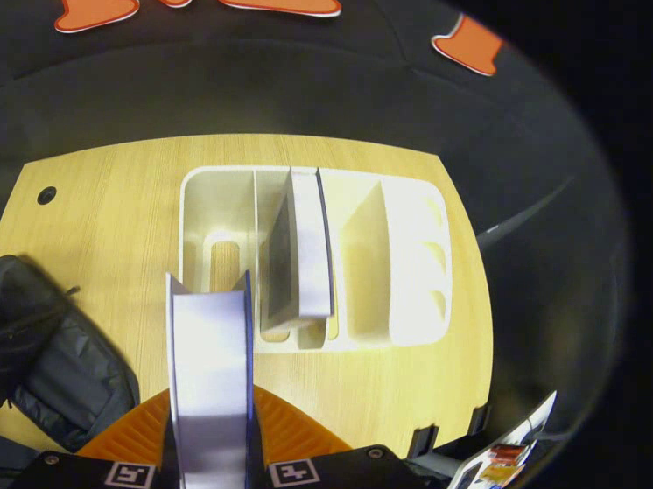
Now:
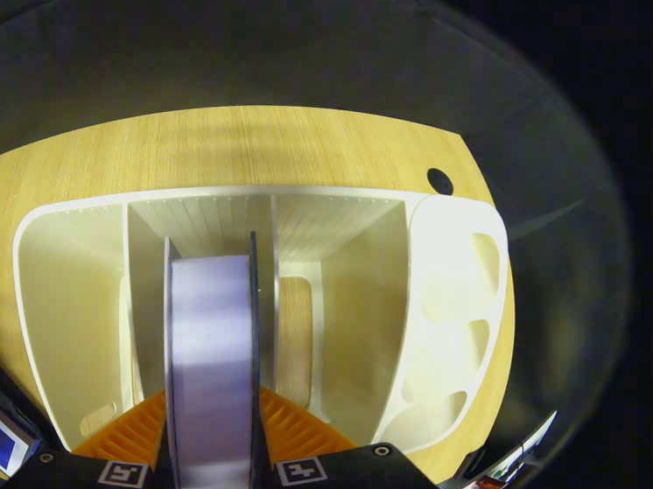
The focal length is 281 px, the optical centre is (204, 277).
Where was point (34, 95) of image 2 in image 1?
[145, 107]
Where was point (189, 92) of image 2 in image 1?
[249, 122]
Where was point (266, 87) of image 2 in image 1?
[299, 123]
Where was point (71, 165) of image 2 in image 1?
[157, 164]
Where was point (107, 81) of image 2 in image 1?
[200, 108]
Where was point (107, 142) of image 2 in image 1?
[185, 151]
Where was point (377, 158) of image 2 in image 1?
[369, 171]
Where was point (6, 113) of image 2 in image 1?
[114, 116]
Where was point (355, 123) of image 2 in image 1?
[355, 148]
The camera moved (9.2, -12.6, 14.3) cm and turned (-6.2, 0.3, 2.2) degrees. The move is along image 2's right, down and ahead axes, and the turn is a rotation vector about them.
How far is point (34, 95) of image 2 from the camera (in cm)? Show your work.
Same point in image 1: (145, 107)
Lens distortion: too large to triangulate
Depth: about 23.1 cm
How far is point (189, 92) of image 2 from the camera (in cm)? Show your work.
Same point in image 1: (249, 122)
Lens distortion: too large to triangulate
Depth: about 28.8 cm
